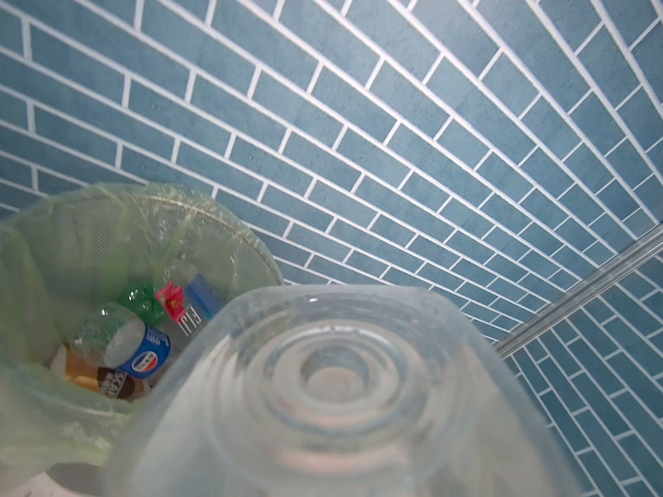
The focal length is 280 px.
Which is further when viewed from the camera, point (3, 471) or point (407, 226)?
point (407, 226)

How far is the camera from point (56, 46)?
321mm

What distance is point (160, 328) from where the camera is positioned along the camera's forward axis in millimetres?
372

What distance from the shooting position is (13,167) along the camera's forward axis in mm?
381

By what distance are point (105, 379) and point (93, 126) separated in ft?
0.977

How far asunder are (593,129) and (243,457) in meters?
0.611

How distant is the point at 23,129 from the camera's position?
35.9cm

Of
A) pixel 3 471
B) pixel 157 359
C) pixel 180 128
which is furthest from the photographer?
pixel 180 128

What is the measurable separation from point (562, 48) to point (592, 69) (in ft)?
0.202

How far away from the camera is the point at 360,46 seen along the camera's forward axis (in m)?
0.354

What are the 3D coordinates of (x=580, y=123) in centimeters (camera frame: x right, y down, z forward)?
(37.7, -17.5, 44.0)

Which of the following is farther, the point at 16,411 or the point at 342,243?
the point at 342,243

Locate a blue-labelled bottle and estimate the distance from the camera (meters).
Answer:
(134, 344), 0.325 meters

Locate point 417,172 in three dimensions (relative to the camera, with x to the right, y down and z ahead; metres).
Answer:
(0.136, -0.111, 0.455)

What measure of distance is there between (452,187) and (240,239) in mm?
352

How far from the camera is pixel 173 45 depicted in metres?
0.334

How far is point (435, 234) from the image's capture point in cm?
53.5

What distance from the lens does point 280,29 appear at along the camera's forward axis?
337 millimetres

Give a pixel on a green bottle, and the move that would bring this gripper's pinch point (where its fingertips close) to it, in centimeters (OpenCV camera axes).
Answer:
(142, 301), offset (-25.3, 0.9, 28.1)
